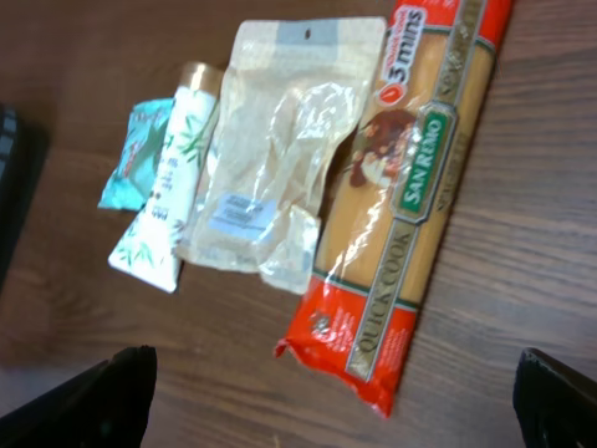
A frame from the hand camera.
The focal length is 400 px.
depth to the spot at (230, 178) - 0.360 metres
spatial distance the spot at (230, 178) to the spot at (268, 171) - 0.047 metres
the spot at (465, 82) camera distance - 0.256 metres
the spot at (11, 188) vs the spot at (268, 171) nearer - the spot at (268, 171)
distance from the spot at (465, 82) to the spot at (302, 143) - 0.129 metres
